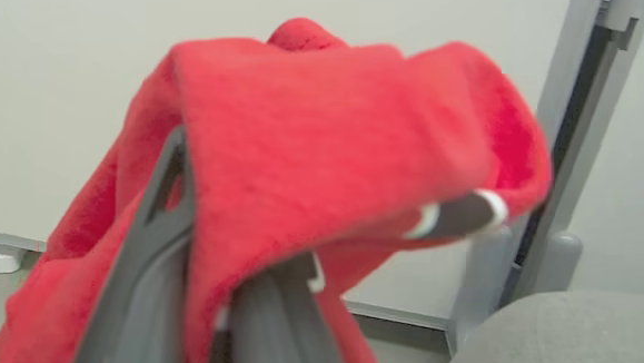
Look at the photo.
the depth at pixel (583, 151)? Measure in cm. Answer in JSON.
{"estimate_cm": 68.1}
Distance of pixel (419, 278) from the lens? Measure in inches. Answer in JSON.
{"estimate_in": 30.9}
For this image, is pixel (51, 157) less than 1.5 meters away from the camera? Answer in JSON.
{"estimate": true}
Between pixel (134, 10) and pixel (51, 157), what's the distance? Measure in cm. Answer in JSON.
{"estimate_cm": 25.6}
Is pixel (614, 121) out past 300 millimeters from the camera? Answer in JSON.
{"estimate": true}
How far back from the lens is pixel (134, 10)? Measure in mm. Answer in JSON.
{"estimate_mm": 607}
